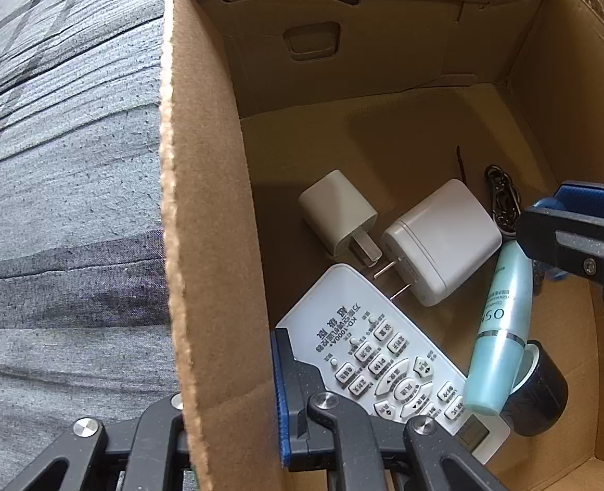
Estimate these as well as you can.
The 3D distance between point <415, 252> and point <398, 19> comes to 12.3 cm.
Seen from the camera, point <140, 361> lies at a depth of 14.2 cm.
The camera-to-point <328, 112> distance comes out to 18.7 cm.
